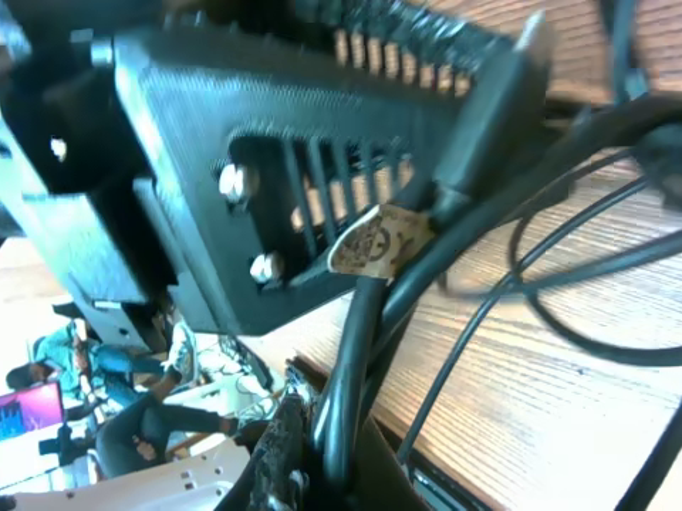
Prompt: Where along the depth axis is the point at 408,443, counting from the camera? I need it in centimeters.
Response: About 48.9 cm.

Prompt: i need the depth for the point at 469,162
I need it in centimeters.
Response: About 8.0 cm.

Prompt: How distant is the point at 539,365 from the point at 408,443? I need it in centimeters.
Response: About 19.0 cm.

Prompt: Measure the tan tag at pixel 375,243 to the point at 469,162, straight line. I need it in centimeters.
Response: About 2.1 cm.

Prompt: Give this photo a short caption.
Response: Black cables and gripper over a table

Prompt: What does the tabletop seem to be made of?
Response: Light wood

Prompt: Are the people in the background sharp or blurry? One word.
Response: Blurry

